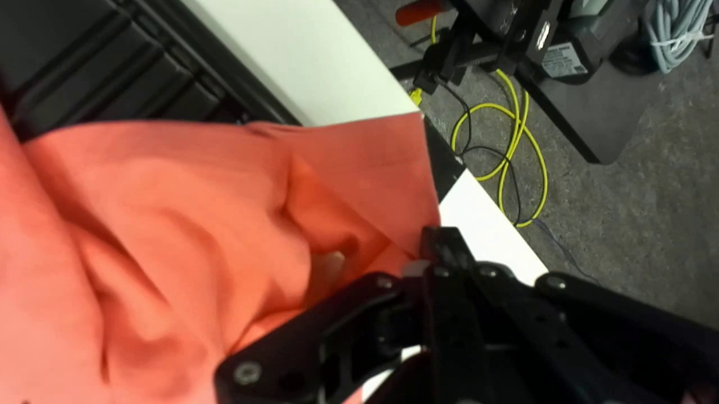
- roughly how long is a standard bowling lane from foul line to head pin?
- about 60 feet (18 m)
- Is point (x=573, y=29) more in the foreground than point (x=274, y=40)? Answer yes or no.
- no
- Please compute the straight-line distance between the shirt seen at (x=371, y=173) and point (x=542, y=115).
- 1.310 m
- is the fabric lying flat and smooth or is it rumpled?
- it's rumpled, with loose folds and creases across it.
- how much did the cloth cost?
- i can't tell the price of the cloth from a photo.
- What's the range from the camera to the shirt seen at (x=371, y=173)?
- 0.172 m
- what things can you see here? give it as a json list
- ["orange-red cloth", "black gripper", "black ridged surface", "white table edge", "yellow cable", "black cable", "coiled grey cable", "black equipment with a label", "grey floor"]
